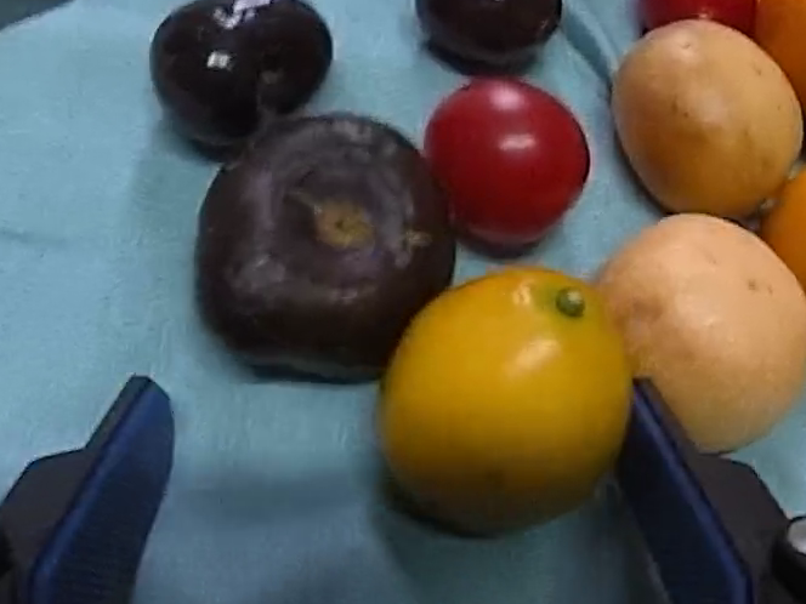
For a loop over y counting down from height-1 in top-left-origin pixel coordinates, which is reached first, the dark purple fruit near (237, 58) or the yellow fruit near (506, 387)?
the yellow fruit
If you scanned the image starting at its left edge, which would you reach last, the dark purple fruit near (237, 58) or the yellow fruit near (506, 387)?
the yellow fruit
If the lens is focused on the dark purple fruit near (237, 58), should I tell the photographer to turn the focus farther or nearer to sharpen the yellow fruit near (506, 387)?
nearer
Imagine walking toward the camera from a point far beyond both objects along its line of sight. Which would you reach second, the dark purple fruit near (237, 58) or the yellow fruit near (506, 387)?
the yellow fruit
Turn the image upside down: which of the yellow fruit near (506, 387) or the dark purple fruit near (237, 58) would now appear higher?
the yellow fruit
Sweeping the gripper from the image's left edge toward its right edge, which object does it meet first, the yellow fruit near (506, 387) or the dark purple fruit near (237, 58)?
the dark purple fruit
